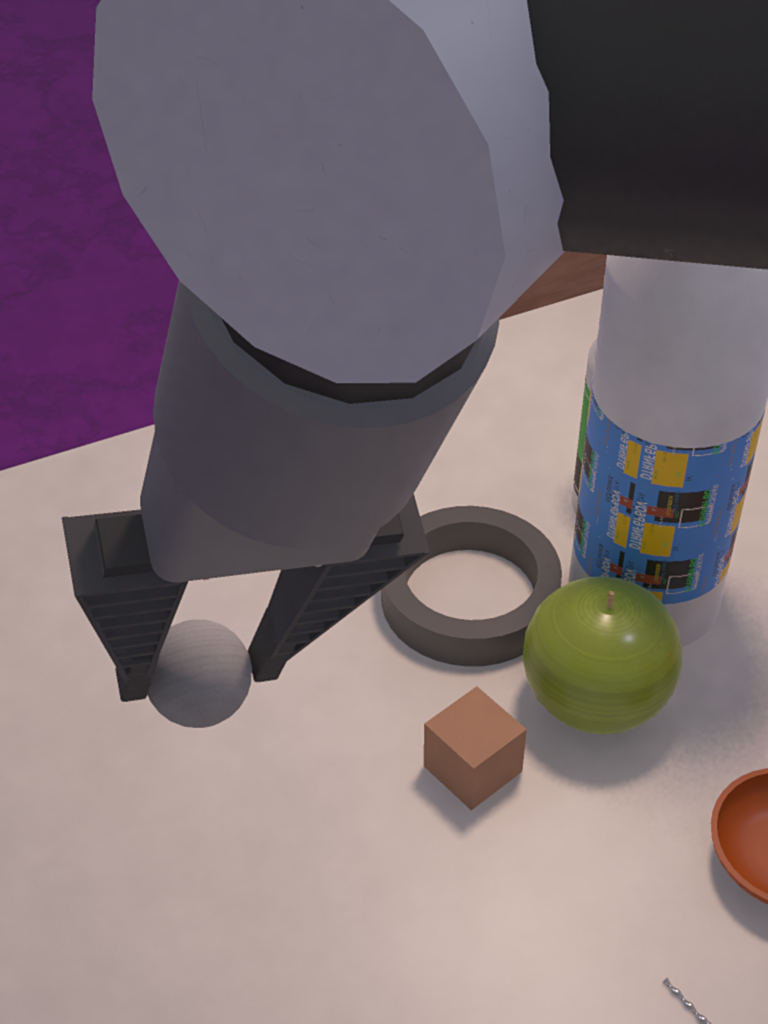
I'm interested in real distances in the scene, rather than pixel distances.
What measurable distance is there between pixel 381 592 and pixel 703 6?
2.153 ft

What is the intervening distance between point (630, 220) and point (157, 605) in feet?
0.835

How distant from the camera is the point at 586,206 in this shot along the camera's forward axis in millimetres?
241

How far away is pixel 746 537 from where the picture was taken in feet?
2.972

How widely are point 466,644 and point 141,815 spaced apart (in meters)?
0.196

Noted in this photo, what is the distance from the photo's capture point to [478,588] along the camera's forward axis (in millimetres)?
878

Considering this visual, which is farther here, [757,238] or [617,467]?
[617,467]

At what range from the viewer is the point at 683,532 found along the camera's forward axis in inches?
30.54

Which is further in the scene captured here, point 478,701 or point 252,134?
point 478,701

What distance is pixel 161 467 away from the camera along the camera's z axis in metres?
0.396

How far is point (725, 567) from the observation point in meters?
0.822

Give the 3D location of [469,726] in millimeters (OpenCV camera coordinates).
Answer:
(43, 109, 762)

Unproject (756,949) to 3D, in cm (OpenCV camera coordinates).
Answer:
(17.7, 20.8, 71.4)

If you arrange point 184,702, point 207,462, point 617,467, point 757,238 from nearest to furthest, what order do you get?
1. point 757,238
2. point 207,462
3. point 184,702
4. point 617,467

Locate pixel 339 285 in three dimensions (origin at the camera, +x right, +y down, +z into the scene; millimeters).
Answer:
(-8, -39, 257)

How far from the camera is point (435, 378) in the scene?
0.325 m

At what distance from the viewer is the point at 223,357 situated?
321mm

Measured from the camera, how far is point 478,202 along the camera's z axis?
0.228 m

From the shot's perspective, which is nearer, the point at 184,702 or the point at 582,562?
the point at 184,702

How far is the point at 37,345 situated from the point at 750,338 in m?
1.621

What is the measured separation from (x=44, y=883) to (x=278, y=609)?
11.85 inches

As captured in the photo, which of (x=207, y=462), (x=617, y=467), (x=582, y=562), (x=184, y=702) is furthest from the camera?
(x=582, y=562)

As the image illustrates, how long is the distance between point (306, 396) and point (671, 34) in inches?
4.89
